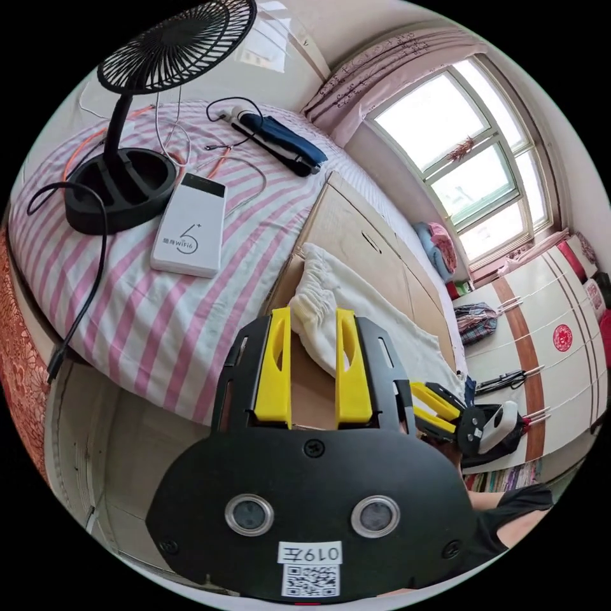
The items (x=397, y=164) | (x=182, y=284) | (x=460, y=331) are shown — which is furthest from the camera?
(x=460, y=331)

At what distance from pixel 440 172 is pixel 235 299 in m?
3.682

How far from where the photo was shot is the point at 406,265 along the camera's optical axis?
1112 mm

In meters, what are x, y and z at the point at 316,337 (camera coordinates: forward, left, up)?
(0.292, -0.013, -0.042)

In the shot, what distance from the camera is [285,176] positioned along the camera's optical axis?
580mm

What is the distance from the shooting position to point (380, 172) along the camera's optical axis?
208.4cm

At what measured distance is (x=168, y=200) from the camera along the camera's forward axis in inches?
9.40

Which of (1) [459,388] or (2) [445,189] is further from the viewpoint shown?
(2) [445,189]

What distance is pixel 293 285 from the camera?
14.66 inches

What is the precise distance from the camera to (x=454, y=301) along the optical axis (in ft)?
10.047

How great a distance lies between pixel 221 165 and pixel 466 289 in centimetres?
451.7

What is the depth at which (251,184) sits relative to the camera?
0.433 m

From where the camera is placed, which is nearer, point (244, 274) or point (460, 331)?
point (244, 274)

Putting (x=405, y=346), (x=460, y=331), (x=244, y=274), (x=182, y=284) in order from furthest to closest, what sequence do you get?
(x=460, y=331)
(x=405, y=346)
(x=244, y=274)
(x=182, y=284)

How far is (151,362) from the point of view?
0.189m

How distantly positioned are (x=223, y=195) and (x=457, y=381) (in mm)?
1506

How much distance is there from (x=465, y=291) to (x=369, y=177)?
3089 millimetres

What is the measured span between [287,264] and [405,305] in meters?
0.654

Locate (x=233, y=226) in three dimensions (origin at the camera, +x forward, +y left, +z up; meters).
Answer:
(0.353, 0.167, 0.186)

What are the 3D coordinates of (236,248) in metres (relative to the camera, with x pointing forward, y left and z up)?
(0.336, 0.147, 0.127)

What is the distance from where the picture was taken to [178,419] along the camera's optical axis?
214mm

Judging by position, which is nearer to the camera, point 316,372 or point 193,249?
point 193,249

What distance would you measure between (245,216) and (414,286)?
1074 millimetres
